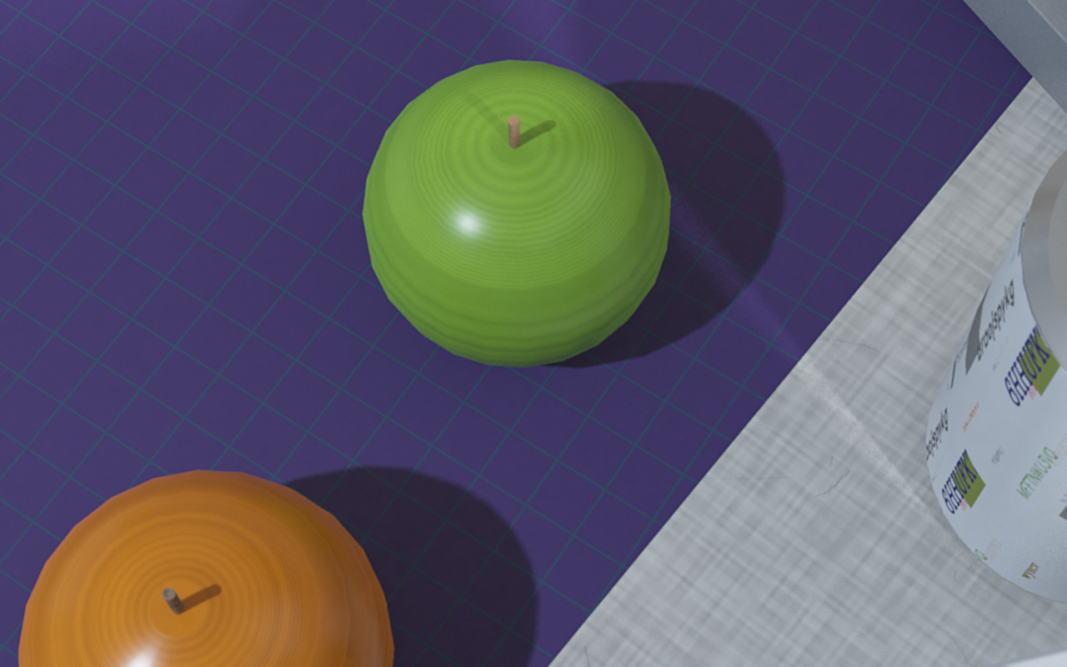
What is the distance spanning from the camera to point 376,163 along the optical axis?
0.438m

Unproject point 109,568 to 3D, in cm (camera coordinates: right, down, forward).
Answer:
(-8.4, 4.7, 37.7)

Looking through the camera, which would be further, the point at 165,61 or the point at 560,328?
the point at 165,61

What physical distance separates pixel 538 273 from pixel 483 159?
0.028 m

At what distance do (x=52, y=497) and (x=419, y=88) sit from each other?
0.142 m

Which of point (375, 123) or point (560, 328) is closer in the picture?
point (560, 328)

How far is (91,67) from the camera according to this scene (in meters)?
0.506

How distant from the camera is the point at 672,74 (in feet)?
1.651

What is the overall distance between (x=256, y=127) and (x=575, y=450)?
4.84 inches

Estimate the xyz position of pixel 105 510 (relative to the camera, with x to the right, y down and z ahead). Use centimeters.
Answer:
(-8.9, 3.7, 39.3)

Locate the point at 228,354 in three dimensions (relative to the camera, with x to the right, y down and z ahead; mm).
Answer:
(-76, 5, 472)

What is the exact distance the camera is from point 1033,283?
359 mm

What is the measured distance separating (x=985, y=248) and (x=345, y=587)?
0.637 feet

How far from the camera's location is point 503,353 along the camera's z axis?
0.435m

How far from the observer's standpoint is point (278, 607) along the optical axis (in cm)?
37.4

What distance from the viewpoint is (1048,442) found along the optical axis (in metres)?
0.377

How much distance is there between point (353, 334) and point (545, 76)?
0.282 feet

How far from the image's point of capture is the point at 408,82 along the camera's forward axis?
1.650 feet

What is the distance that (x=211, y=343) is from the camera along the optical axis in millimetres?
473

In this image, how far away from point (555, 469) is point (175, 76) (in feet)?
0.492

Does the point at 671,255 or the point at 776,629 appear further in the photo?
the point at 671,255

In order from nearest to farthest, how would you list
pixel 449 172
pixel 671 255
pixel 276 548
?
pixel 276 548 → pixel 449 172 → pixel 671 255

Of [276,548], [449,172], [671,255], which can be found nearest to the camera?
[276,548]
